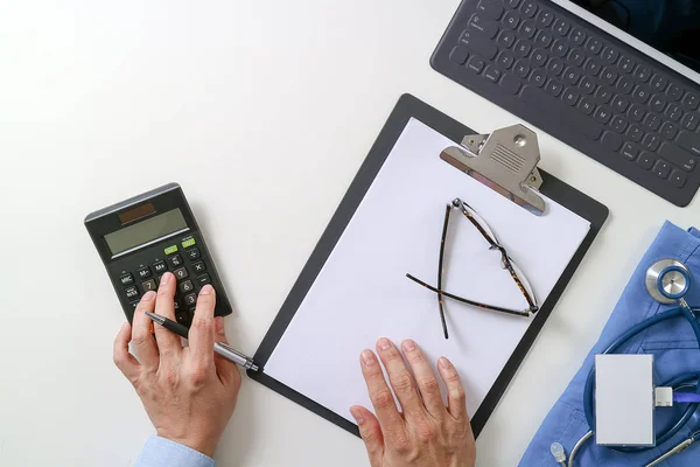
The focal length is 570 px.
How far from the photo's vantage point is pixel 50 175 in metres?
0.68

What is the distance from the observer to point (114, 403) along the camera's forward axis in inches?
27.5

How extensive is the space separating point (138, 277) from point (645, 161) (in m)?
0.63

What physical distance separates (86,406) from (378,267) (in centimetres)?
39

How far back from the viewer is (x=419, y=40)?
70 cm

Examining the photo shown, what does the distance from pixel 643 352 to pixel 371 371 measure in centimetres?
34

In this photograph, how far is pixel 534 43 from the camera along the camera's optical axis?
0.69 metres

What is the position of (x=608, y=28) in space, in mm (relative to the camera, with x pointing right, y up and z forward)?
(319, 253, 706)

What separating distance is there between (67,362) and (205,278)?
0.66 feet

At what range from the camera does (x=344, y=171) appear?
0.69 meters

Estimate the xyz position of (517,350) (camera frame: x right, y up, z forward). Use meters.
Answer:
(0.21, -0.15, 0.71)

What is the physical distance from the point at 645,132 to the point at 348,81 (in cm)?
37

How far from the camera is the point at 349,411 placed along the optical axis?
27.5 inches

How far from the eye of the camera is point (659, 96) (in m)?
0.70

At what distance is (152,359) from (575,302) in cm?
52

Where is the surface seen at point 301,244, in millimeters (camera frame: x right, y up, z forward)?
(-59, -13, 692)

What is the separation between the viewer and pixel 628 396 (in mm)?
668

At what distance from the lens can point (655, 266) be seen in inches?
27.4
